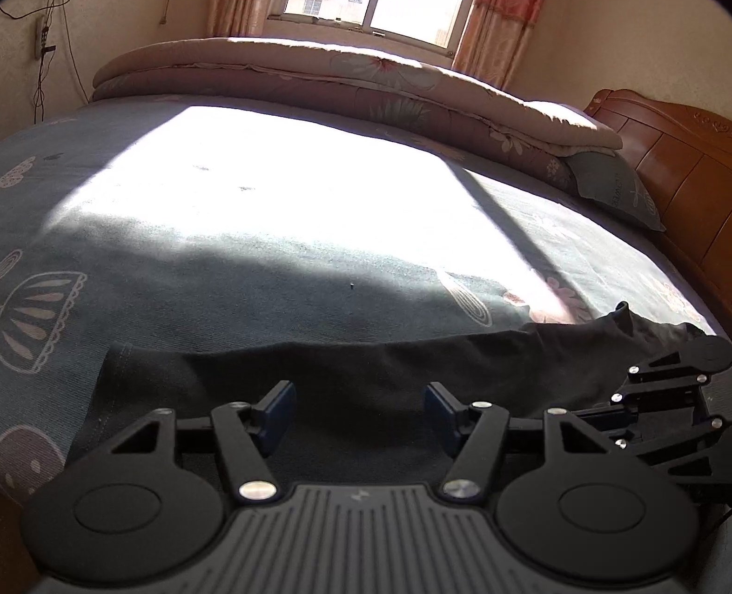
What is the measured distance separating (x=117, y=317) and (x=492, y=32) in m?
2.640

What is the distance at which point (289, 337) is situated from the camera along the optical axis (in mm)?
224

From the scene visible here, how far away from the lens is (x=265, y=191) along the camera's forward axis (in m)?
0.378

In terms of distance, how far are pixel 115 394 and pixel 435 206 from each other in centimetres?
45.0

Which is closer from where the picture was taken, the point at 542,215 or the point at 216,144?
the point at 216,144

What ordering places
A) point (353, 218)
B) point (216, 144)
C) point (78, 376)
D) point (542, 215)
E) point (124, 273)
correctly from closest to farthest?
point (78, 376) → point (124, 273) → point (353, 218) → point (216, 144) → point (542, 215)

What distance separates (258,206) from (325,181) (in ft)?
0.413

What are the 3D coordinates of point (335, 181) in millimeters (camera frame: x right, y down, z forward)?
(-41, -156, 451)

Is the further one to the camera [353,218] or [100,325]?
[353,218]

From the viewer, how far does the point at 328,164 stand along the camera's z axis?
50.1 cm

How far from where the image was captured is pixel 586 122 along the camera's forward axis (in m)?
0.929

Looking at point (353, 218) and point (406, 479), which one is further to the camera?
point (353, 218)

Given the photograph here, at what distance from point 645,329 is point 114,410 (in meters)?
0.572

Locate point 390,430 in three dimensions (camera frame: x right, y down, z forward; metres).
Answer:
(0.014, 0.074, 0.184)

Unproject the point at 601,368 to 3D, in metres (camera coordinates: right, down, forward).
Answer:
(0.225, 0.066, 0.270)

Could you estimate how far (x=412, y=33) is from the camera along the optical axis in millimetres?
1984

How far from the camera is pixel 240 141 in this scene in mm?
505

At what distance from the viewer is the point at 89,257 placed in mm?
226

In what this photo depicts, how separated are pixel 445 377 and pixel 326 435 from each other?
87 millimetres

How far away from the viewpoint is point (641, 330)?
1.198 feet

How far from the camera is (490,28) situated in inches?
68.82

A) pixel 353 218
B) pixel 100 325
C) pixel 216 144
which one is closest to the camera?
pixel 100 325

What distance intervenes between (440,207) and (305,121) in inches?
16.35
